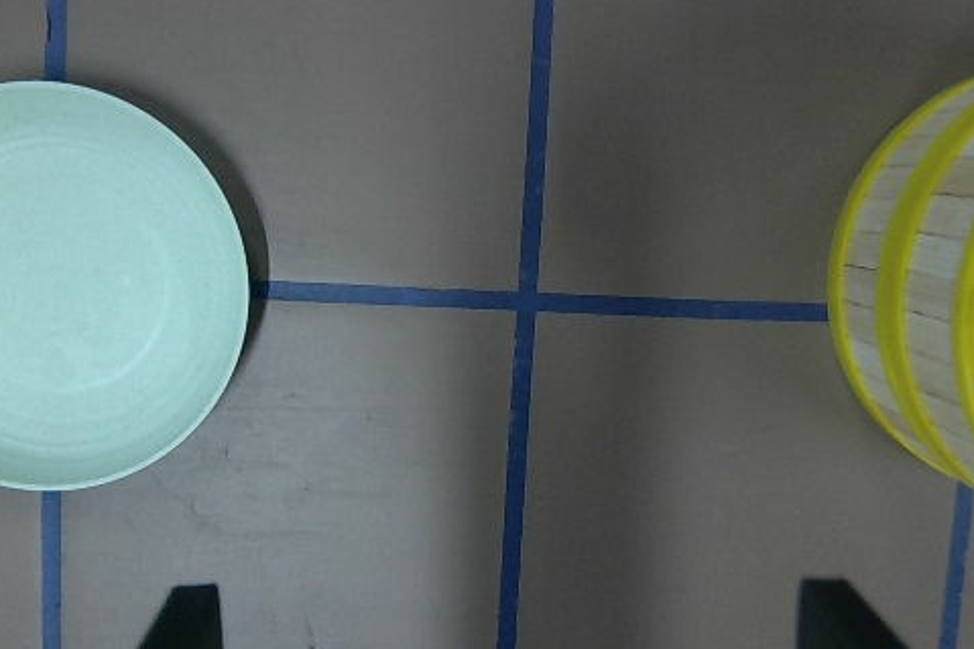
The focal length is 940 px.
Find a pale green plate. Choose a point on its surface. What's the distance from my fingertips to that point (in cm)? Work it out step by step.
Where the fingertips would meet: at (503, 603), depth ~ 16.0 cm
Pale green plate: at (43, 281), depth ~ 48.2 cm
Ahead = object depth - fingertip depth = 48.2 - 16.0 = 32.2 cm
Right of the fingertips ~ -21.2 cm
Down from the fingertips ~ -4.8 cm
Total distance = sqrt(ahead**2 + right**2 + down**2) = sqrt(32.2**2 + (-21.2)**2 + (-4.8)**2) = 38.8 cm
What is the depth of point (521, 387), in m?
0.496
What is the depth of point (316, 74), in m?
0.478
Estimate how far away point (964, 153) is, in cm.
40.6
